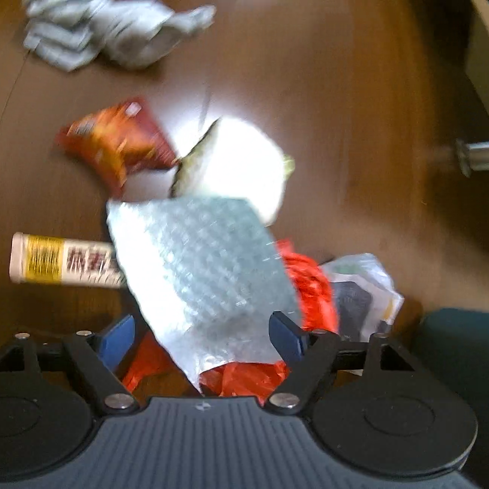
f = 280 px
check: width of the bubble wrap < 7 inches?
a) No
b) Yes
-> b
